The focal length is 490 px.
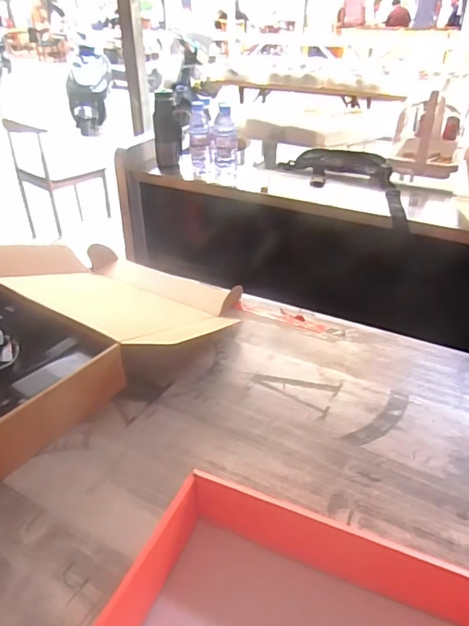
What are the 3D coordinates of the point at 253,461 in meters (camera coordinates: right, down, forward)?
(0.025, 0.198, 0.660)

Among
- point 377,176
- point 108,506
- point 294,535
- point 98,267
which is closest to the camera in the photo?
point 294,535

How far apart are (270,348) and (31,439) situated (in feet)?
1.345

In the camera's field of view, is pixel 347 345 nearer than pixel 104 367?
No

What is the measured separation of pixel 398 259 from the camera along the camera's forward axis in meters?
1.162

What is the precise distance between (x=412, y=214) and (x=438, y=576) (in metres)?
1.048

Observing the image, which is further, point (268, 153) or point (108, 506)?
point (268, 153)

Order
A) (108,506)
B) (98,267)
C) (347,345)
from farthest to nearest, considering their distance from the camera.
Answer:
(98,267) → (347,345) → (108,506)

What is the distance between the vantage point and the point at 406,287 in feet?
3.848

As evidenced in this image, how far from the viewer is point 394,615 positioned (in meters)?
0.482

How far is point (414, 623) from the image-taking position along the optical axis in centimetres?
47.3

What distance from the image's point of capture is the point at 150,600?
1.595 feet

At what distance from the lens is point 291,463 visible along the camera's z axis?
2.150 ft

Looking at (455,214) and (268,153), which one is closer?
(455,214)

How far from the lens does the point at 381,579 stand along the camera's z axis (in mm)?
504

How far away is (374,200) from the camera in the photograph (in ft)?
4.114

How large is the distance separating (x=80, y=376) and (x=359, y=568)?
1.424 feet

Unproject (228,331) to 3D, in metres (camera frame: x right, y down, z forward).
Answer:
(-0.011, 0.034, 0.925)

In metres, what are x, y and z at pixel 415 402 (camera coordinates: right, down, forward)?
(0.275, 0.135, 0.748)

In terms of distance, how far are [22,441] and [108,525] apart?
6.59 inches

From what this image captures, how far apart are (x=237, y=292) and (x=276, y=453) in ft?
1.302

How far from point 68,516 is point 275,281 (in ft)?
3.840

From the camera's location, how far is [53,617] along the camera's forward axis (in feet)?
1.630
